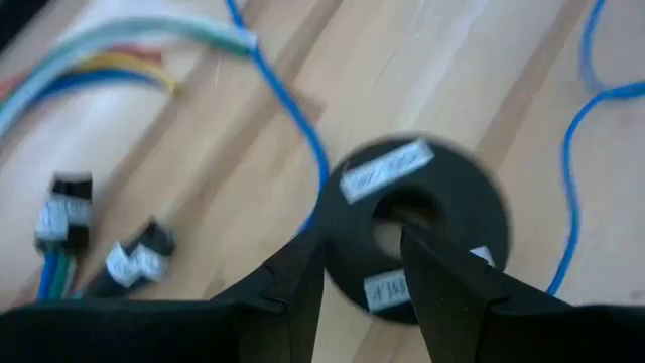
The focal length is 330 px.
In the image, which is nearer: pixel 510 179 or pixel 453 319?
pixel 453 319

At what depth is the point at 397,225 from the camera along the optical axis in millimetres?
140

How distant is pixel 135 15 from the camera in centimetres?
21.7

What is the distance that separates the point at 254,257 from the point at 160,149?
0.275 feet

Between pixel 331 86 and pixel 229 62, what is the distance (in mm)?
65

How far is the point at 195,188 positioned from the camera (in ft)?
0.559

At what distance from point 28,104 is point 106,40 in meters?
0.065

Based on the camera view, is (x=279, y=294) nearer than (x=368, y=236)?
Yes

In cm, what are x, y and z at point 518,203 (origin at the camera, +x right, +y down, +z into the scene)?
(8.5, 0.8, 14.3)

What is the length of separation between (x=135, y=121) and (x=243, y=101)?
0.067m

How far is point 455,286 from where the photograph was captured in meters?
0.066

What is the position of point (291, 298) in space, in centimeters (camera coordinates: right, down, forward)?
(-0.6, 2.2, 6.2)

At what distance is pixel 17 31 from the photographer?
0.227 metres

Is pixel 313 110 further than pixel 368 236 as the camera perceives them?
Yes

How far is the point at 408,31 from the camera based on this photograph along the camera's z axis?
0.179 meters

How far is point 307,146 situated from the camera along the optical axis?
0.167m

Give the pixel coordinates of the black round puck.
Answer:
[423,216]

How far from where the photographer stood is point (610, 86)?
152 mm
